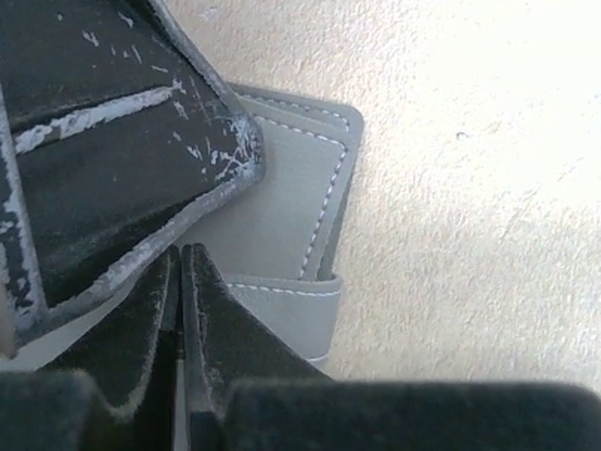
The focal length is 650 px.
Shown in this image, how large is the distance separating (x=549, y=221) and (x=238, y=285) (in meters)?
0.077

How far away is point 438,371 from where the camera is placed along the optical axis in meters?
0.170

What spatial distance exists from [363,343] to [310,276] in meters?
0.021

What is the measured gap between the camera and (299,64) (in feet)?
0.518

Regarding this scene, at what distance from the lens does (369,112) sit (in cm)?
16.1

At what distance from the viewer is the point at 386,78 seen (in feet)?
0.526

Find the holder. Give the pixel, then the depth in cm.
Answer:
[305, 200], 16.1 cm

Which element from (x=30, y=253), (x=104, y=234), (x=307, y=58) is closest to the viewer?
(x=30, y=253)

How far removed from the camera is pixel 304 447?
3.3 cm

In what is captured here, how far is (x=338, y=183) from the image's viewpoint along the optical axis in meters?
0.162

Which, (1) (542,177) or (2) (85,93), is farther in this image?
(1) (542,177)

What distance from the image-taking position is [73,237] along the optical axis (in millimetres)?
85

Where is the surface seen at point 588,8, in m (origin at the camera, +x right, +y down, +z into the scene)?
(0.067, -0.052, 0.164)

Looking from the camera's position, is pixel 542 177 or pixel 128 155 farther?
pixel 542 177

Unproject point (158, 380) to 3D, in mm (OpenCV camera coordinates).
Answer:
(-17, 19, 77)

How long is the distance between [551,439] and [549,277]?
0.469ft

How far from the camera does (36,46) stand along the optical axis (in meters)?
0.080
